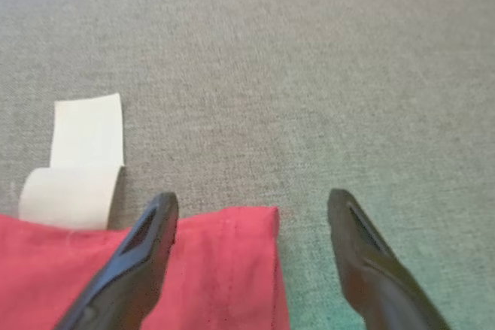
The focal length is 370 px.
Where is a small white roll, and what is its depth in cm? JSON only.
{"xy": [68, 192], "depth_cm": 11.9}
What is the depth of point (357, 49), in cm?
17.7
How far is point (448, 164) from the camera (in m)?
0.14
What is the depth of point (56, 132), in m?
0.14
